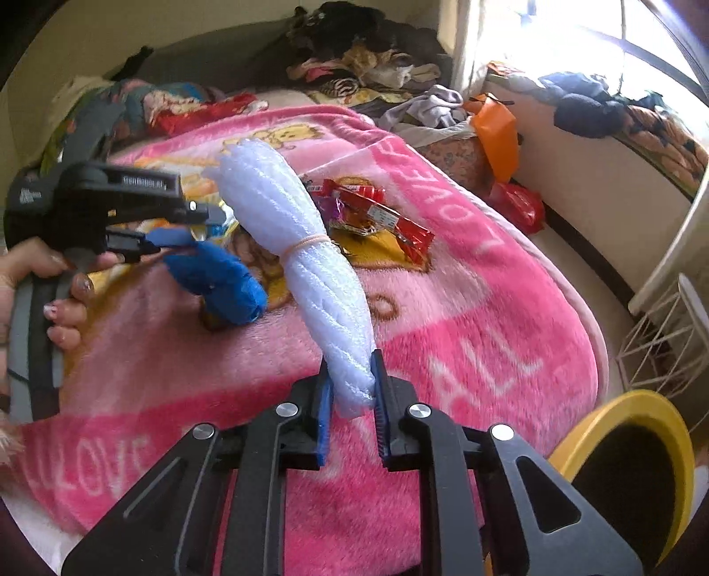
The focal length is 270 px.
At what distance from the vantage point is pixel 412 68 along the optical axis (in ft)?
3.94

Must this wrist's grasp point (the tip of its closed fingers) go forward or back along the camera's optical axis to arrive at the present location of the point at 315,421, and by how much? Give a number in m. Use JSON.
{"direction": "back", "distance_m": 0.055}

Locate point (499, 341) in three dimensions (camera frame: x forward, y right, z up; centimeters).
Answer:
(17.3, 10.5, -3.7)

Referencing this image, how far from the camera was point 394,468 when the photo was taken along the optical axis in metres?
0.07

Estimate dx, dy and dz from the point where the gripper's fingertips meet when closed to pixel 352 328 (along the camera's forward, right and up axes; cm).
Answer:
(-2.4, -0.2, 2.2)

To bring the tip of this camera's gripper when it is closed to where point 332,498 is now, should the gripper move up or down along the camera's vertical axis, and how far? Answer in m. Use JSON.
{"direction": "down", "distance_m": 0.072}

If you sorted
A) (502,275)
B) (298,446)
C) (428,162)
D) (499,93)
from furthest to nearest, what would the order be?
(499,93)
(428,162)
(502,275)
(298,446)

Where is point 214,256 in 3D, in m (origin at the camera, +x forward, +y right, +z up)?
(0.155, -0.088, 0.021)

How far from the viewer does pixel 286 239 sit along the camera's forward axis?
12.1 cm

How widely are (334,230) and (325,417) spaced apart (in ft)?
0.61

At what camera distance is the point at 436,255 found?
0.23m

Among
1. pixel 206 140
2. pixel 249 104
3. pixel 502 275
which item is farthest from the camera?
pixel 249 104

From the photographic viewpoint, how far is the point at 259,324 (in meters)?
0.18

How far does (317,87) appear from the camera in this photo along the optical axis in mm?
1282

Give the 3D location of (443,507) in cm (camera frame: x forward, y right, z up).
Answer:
(4.2, 1.9, -4.6)

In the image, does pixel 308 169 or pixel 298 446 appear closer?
pixel 298 446

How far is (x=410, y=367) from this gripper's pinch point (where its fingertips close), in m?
0.05

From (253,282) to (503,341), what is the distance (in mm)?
178

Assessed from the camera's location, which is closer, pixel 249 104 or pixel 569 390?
pixel 569 390

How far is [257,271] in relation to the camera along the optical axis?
21.2 centimetres

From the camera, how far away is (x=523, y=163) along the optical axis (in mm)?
1195

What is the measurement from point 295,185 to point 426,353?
125 mm

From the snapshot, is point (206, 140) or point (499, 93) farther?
point (499, 93)

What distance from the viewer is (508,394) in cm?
14.7

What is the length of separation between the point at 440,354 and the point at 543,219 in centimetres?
142.4

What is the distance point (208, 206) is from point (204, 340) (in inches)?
4.13

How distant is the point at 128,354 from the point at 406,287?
222mm
